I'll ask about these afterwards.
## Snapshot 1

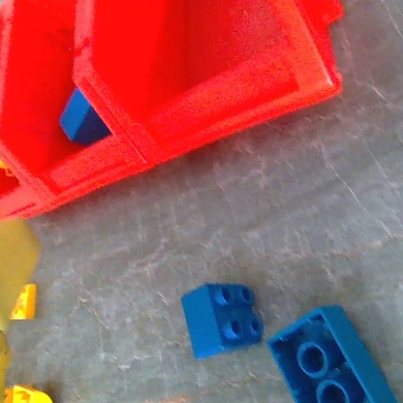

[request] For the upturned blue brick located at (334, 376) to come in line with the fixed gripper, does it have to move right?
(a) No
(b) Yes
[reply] a
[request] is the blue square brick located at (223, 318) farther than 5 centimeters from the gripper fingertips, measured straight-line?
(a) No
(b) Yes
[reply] b
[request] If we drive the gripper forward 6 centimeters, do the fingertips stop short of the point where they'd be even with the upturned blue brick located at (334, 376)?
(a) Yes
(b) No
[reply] b
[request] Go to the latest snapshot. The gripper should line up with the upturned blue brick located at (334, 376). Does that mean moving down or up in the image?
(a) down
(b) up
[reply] a
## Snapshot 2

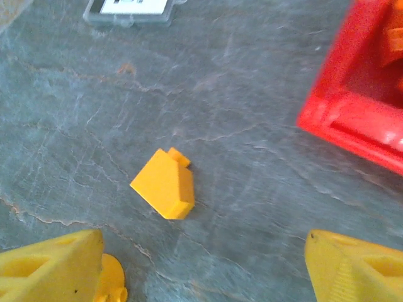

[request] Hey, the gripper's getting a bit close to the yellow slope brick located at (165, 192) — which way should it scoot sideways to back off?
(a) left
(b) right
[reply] b
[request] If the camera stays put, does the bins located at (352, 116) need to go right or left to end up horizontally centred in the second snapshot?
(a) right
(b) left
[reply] b
